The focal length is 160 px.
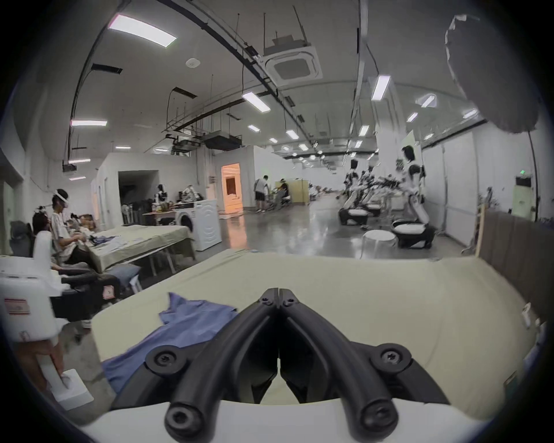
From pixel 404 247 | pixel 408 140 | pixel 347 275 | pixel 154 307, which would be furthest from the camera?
pixel 408 140

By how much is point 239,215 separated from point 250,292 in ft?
20.02

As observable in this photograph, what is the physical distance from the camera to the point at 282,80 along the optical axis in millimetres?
2552

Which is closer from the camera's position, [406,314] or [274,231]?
[406,314]

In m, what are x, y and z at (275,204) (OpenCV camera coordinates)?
(-0.056, -0.793, 7.264)

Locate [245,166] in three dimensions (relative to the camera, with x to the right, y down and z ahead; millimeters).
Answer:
(-1494, -2585, 7351)

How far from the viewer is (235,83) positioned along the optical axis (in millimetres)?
4016

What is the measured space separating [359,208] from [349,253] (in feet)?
7.00

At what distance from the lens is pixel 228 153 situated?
7491 millimetres

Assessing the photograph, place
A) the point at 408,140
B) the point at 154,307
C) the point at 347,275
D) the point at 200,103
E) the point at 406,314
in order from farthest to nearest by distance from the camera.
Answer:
the point at 200,103 > the point at 408,140 > the point at 347,275 > the point at 154,307 > the point at 406,314

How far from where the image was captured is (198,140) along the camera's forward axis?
6584 millimetres

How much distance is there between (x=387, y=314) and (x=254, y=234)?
3393mm

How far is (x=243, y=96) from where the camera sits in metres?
3.30

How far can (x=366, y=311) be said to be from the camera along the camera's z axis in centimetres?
48.5

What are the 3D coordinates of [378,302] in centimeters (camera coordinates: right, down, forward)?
(39.9, 31.8, 51.6)

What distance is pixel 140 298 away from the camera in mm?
570

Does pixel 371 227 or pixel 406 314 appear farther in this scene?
pixel 371 227

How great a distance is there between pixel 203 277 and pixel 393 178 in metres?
2.45

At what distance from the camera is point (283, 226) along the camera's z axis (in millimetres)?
4259

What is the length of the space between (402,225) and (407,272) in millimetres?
1832

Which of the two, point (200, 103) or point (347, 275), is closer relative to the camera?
point (347, 275)

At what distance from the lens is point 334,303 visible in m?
0.57

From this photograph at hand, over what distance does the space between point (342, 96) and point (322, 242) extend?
257.34 inches
